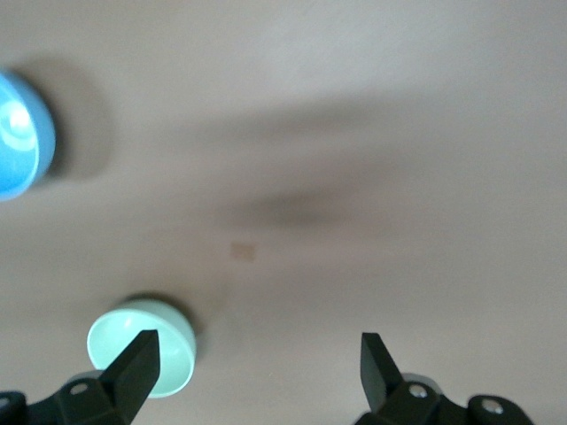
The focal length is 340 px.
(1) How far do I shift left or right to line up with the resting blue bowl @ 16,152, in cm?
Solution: Close to 28.1 cm left.
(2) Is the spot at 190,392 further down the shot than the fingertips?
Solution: Yes.
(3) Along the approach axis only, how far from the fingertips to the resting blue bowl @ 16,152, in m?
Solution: It's 0.222 m.
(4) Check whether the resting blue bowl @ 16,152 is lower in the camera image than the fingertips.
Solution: No.
